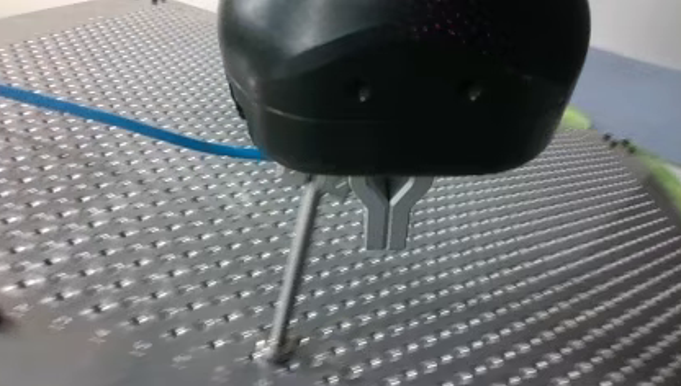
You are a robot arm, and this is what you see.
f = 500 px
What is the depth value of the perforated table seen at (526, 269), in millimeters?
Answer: 388 mm, roughly.
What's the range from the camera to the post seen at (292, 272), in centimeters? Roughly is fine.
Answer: I'd estimate 23 cm.
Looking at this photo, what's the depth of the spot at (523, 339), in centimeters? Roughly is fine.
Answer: Close to 31 cm.
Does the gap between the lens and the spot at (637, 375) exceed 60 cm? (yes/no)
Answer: no
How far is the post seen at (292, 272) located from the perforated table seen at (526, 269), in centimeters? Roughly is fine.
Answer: ~23 cm
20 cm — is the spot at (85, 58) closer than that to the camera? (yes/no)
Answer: no
